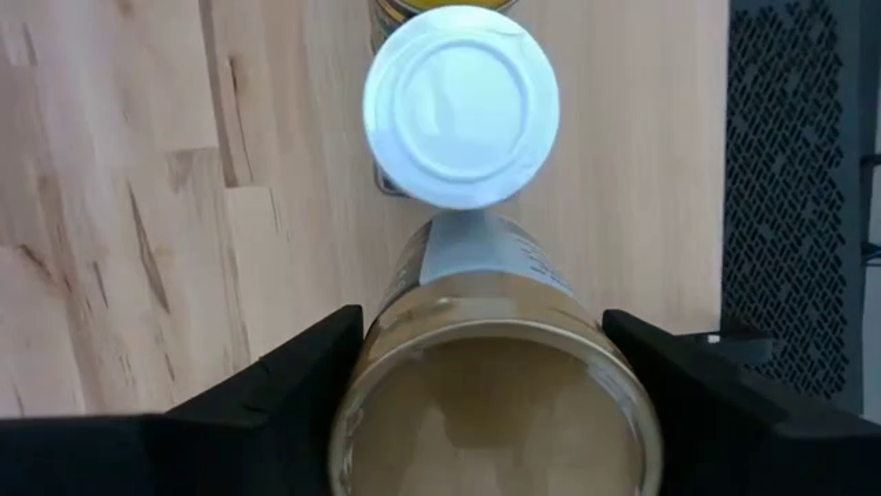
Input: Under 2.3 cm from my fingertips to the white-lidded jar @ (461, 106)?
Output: No
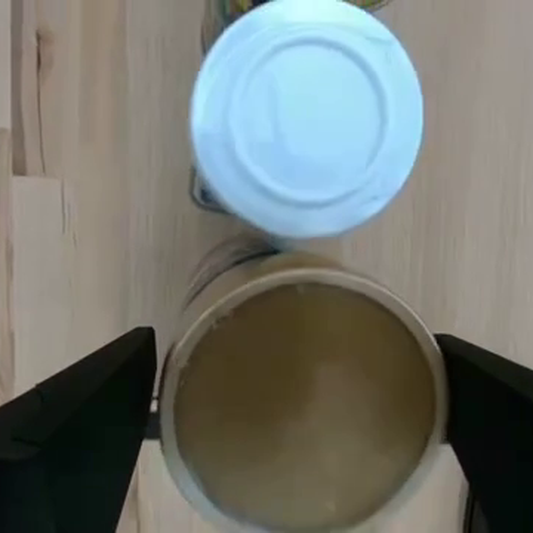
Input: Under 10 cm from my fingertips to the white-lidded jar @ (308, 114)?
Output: Yes
